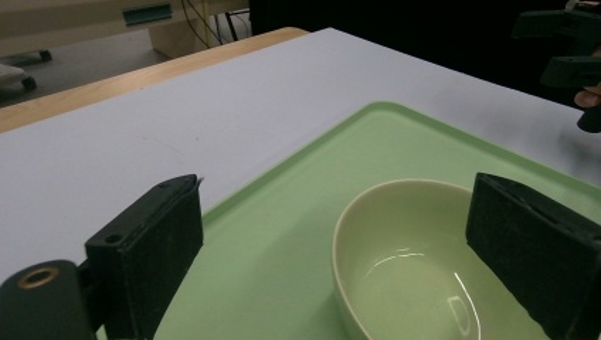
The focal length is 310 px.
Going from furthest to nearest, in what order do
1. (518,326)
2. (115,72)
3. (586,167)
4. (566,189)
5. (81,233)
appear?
(115,72)
(586,167)
(566,189)
(81,233)
(518,326)

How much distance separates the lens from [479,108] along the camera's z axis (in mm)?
410

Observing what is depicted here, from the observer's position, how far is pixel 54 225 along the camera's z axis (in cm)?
22.6

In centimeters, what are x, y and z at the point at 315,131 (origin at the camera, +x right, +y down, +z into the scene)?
(1.6, -4.4, 34.3)

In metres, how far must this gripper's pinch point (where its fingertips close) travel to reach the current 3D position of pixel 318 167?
0.182

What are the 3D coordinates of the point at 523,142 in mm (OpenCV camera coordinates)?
(260, -33, 356)

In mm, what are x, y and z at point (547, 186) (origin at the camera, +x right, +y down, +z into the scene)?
(239, 16, 295)

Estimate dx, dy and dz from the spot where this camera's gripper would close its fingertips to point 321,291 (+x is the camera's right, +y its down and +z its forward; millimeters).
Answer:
(4, 73, 90)

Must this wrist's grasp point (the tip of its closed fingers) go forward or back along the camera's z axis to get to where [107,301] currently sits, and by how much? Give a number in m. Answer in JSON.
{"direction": "back", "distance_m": 0.053}

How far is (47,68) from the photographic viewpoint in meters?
1.504

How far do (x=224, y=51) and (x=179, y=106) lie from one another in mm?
224

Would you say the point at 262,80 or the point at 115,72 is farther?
the point at 115,72

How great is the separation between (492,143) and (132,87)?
0.455m

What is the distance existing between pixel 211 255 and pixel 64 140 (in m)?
0.207

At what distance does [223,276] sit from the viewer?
0.205 metres

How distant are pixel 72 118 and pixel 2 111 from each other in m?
0.115

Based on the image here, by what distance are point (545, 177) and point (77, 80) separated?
1780 millimetres

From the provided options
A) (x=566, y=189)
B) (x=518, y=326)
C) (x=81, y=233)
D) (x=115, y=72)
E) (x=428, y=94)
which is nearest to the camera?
(x=518, y=326)

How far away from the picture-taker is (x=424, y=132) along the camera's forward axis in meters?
0.356

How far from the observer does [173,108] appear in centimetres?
35.5

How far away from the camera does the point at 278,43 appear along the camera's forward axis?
582 millimetres

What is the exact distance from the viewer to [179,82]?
1.318 ft

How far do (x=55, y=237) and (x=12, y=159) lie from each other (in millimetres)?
115

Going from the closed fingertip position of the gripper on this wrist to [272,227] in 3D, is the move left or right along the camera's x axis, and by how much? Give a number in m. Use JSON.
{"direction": "left", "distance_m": 0.031}

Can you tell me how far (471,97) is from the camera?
434 mm

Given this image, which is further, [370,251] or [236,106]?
[236,106]

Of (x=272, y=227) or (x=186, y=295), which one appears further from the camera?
(x=272, y=227)
